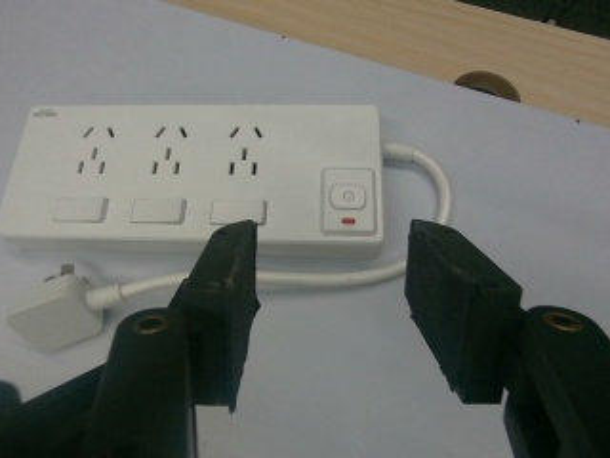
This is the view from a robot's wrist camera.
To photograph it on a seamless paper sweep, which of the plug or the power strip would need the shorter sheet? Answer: The plug
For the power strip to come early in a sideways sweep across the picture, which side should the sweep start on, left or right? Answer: Left
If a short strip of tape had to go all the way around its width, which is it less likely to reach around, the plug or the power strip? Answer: The power strip
